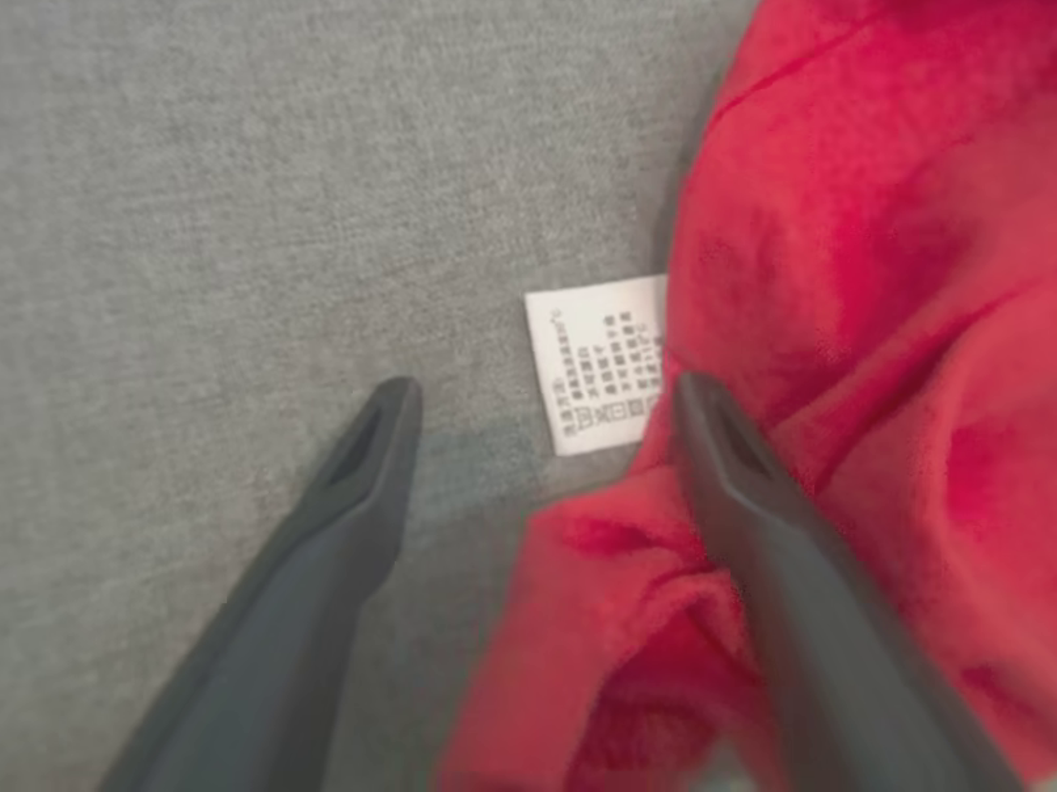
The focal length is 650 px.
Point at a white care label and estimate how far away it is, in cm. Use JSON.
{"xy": [598, 361], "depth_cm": 10.2}
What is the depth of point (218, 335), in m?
0.090
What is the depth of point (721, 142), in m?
0.106
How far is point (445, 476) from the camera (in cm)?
9.3
